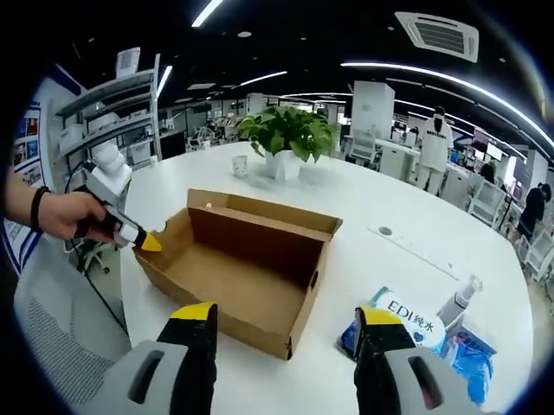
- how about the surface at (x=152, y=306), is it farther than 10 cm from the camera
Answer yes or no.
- Yes
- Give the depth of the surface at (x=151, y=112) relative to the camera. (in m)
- 1.317 m
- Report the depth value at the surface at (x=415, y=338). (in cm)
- 13.9 cm
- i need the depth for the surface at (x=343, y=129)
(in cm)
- 477.1 cm
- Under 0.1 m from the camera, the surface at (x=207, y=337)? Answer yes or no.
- Yes
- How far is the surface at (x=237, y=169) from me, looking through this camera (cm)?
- 74.7 cm
